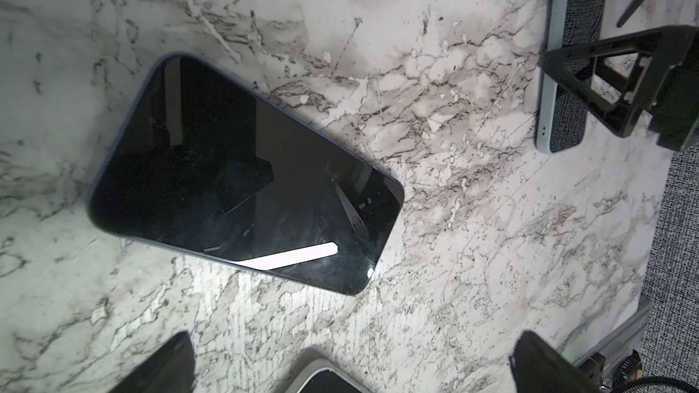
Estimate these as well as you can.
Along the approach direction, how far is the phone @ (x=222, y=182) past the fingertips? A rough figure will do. ~6 centimetres.
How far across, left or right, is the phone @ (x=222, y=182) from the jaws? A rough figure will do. Left 5 centimetres.
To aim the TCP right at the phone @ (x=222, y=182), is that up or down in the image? Up.
